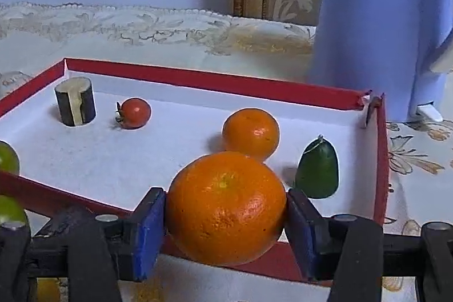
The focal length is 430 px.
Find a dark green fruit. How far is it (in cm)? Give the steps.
Location: (317, 169)
Opposite edges: (316, 139), (316, 198)
Size in pixels = 198 − 139 = 59 px
Real size ≈ 4.2 cm
Distance = focal length × real size / size in pixels = 430 × 4.2 / 59 = 30.6 cm
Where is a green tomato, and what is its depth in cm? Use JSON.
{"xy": [0, 208], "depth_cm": 23.1}
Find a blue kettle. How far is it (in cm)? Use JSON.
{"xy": [390, 33], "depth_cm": 36.6}
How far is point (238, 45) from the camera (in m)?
0.579
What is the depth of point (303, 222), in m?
0.108
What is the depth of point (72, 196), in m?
0.240
